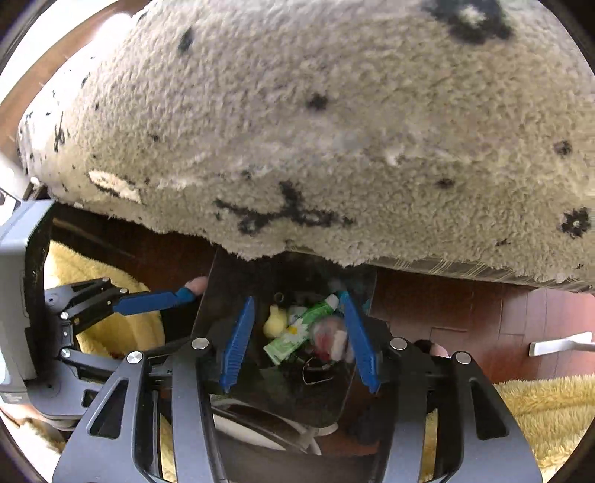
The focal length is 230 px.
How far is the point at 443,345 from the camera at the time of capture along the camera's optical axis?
0.372m

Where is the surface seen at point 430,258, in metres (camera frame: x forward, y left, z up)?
(0.144, -0.095, -0.010)

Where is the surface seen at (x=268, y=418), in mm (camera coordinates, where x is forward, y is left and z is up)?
(287, 45, -278)

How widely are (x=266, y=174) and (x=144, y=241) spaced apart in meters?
0.751

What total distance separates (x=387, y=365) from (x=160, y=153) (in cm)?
16.4

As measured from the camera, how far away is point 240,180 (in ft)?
0.420

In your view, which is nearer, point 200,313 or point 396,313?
point 200,313

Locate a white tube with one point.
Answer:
[338, 344]

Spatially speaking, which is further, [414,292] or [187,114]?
[414,292]

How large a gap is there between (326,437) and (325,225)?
426 millimetres

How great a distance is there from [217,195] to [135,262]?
2.349 ft

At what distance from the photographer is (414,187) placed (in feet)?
0.304

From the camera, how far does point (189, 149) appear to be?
0.111m

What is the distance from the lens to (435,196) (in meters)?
0.092

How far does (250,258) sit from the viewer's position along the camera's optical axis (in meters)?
0.211

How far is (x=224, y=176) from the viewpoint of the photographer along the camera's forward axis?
0.127 metres

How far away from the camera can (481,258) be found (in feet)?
0.395

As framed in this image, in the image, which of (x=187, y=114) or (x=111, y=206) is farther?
(x=111, y=206)
